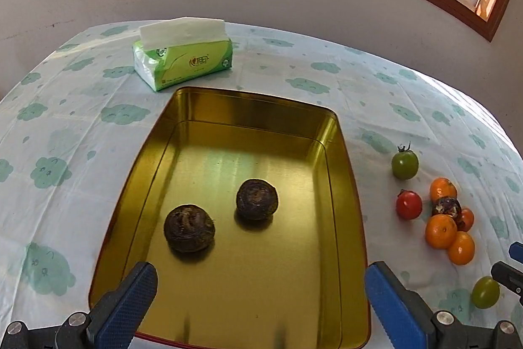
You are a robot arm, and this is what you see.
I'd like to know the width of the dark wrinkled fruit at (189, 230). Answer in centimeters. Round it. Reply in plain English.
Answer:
The width of the dark wrinkled fruit at (189, 230) is 4 centimeters.
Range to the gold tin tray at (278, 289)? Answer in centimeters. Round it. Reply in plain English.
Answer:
The depth of the gold tin tray at (278, 289) is 19 centimeters.
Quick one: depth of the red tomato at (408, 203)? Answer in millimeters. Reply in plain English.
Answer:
From the lens, the red tomato at (408, 203) is about 241 millimeters away.
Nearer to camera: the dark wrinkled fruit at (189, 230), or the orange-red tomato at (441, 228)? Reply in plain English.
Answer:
Measured from the camera, the closer of the dark wrinkled fruit at (189, 230) and the orange-red tomato at (441, 228) is the dark wrinkled fruit.
